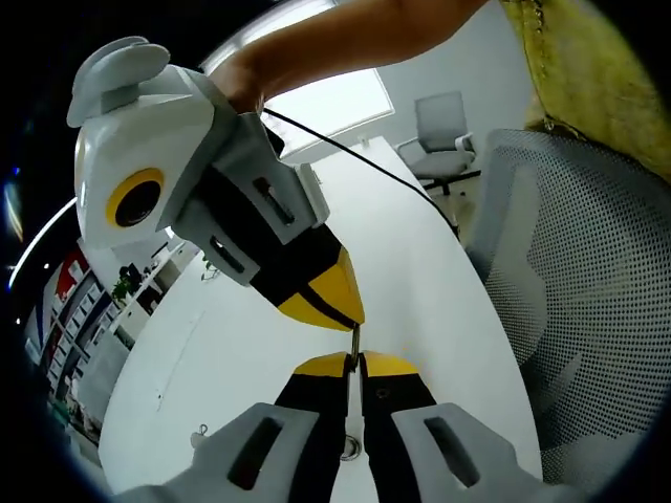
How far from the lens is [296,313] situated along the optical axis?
125mm

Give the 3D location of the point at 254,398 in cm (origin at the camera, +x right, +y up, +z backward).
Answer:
(-11.8, -17.5, -21.0)

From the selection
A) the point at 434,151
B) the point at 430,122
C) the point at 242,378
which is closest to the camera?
the point at 242,378

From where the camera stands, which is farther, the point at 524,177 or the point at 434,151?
the point at 434,151

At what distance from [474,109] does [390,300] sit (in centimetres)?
236.5

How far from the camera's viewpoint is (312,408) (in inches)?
2.45

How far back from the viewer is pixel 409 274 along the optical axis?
0.916 ft

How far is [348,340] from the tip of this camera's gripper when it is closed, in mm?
126

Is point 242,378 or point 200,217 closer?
point 200,217

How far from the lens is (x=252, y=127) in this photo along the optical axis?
0.079m

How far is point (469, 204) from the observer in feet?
5.282

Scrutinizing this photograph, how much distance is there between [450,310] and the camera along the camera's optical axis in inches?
8.20

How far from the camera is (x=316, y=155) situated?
2157mm

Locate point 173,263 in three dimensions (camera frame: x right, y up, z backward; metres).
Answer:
(-2.426, -0.106, -2.315)

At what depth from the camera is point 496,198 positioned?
0.200 meters

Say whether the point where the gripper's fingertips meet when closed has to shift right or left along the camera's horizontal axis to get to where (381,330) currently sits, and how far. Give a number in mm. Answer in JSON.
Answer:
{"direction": "right", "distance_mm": 29}

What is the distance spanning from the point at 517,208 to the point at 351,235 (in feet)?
0.995

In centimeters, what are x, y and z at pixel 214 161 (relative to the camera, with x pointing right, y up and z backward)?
(-6.5, 4.5, -8.4)

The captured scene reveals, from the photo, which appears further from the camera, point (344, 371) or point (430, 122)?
point (430, 122)

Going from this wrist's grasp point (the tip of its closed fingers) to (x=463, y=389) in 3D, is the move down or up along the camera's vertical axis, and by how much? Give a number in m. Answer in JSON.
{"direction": "down", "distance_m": 0.051}

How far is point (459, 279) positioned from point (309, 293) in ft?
0.614

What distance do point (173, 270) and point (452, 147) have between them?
3.572 m

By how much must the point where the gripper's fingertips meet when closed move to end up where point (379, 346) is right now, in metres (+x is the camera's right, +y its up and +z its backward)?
(0.025, -0.035, -0.098)

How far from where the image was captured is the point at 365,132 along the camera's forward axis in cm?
196.2

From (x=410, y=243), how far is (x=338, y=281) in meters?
0.240

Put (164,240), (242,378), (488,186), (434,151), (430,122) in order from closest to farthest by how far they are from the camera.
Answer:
(488,186)
(242,378)
(430,122)
(434,151)
(164,240)

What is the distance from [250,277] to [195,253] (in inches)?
148.20
